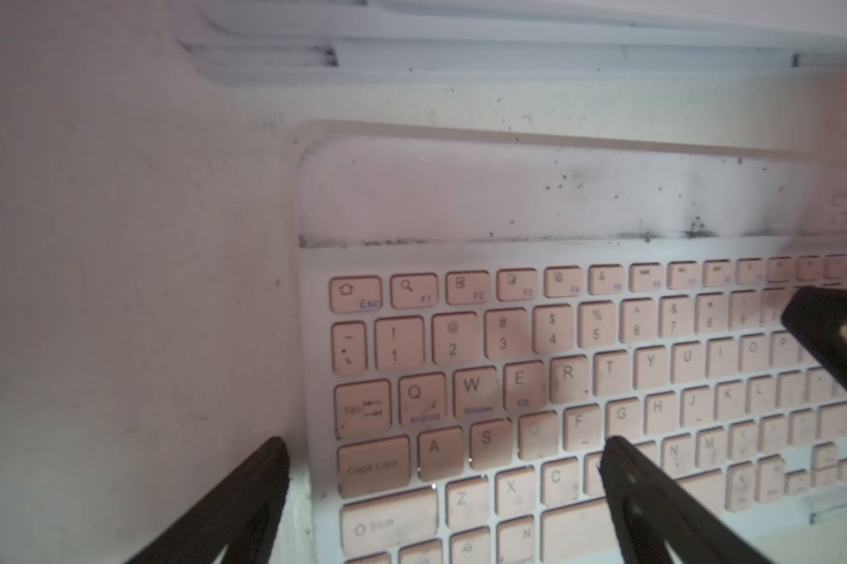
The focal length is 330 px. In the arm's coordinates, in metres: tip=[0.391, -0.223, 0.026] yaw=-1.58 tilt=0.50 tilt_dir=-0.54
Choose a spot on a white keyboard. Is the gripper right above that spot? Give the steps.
White keyboard: at (487, 357)
Spot straight below the gripper: (434, 433)
Gap right in the image ≈ 0.018 m
Gap up in the image ≈ 0.022 m
Image right, in the arm's axes = (cos(yaw), sin(yaw)) = (cos(-1.58), sin(-1.58)) = (-0.009, -1.000)
Image up, in the arm's axes = (-sin(yaw), cos(yaw)) = (1.000, -0.009)
Move = gap right * image right + gap up * image up = 0.018 * (-0.009, -1.000) + 0.022 * (1.000, -0.009) = (0.022, -0.018) m
Target = tip + move = (0.391, -0.223) + (0.022, -0.018) = (0.413, -0.241) m
Length of the move = sqrt(0.022^2 + (-0.018)^2) = 0.028 m
Lined up (within 0.02 m)? 0.028 >= 0.02, so no
